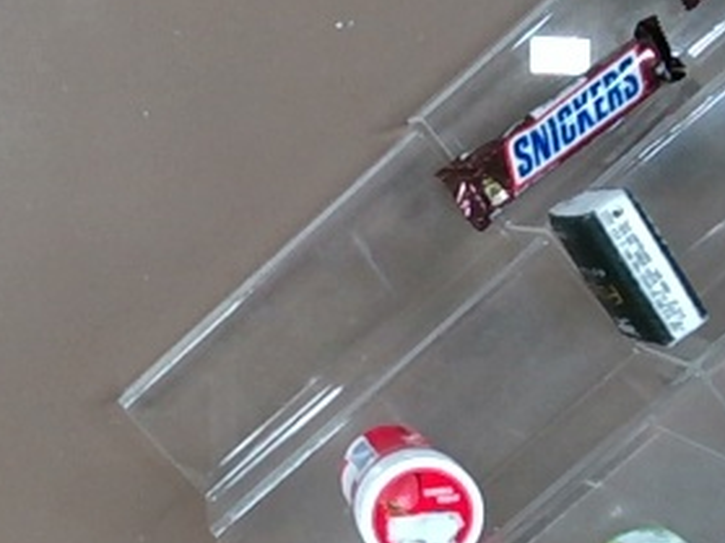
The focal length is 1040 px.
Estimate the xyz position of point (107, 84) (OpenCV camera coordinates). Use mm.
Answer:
(-145, -107, 586)

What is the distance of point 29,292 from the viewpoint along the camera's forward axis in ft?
1.925

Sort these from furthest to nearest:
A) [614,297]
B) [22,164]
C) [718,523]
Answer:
[22,164], [718,523], [614,297]

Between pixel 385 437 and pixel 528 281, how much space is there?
0.188 meters

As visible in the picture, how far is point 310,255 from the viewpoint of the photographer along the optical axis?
60.1 cm

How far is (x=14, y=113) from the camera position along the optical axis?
0.580 metres

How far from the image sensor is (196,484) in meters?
0.601

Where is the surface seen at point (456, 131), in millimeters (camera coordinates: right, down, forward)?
(51, -78, 604)

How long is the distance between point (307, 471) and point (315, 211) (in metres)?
0.150

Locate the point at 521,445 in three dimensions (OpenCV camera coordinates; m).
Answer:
(0.093, 0.103, 0.618)

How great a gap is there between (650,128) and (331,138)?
0.174 meters

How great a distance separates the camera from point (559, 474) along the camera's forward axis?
2.006 ft

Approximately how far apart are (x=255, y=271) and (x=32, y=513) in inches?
7.80

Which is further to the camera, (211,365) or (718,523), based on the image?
(211,365)

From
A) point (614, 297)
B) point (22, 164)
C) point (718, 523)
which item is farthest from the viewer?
point (22, 164)

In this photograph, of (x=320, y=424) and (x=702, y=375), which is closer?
(x=702, y=375)

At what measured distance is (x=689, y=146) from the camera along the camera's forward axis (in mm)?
620

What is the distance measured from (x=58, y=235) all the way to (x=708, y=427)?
36.7cm

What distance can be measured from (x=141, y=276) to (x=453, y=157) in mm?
190

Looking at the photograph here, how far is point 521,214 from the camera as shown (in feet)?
1.981

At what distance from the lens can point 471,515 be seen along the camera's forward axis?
16.04 inches

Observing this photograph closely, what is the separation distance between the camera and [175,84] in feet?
1.937

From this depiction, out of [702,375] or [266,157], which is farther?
[266,157]
